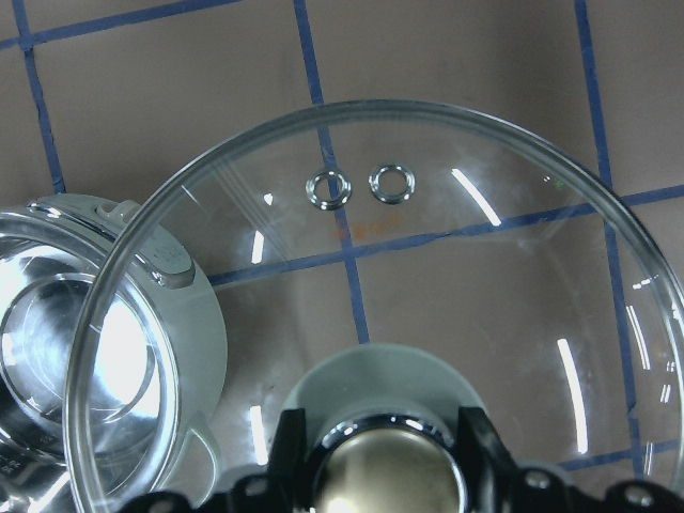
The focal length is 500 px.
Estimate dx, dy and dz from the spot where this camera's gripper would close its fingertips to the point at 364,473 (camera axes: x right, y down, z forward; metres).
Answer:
(-0.006, 0.000, -0.028)

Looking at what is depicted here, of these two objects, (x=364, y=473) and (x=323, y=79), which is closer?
(x=364, y=473)

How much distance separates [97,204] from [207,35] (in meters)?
0.179

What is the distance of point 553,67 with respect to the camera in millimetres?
430

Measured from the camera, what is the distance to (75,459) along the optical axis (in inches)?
7.76

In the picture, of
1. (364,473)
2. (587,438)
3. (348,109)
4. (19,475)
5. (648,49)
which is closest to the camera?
(364,473)

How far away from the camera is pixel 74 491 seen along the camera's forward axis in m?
0.198

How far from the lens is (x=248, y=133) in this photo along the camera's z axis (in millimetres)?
207

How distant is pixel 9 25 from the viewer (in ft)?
1.417

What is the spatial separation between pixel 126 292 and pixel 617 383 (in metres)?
0.426

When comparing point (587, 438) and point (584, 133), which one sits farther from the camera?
point (587, 438)

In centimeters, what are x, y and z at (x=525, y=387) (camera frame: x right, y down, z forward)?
(16.7, 12.1, 45.9)

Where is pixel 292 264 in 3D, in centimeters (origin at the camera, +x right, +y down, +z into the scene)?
(-4.7, 0.7, 45.0)

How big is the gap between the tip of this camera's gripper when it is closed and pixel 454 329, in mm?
307

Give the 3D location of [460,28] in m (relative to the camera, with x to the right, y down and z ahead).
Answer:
(0.100, -0.197, 0.428)

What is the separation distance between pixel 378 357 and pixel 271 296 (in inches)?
11.79

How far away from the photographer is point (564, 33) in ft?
1.400

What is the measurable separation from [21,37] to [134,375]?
31.2 cm

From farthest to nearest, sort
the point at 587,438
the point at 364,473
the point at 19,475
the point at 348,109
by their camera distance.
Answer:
1. the point at 587,438
2. the point at 19,475
3. the point at 348,109
4. the point at 364,473

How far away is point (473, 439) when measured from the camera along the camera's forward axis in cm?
13.3

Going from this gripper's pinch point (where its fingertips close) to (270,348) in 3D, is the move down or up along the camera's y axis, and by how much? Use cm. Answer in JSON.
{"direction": "down", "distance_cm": 2.8}

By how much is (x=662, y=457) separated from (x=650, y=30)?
1.270 ft

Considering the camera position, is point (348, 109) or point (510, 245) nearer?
point (348, 109)

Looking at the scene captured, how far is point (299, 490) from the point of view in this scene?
0.131m

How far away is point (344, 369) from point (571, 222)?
0.350 meters

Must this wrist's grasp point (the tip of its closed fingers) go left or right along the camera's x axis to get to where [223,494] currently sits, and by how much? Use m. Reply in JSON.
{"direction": "left", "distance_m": 0.040}

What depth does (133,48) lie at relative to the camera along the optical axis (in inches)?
17.04
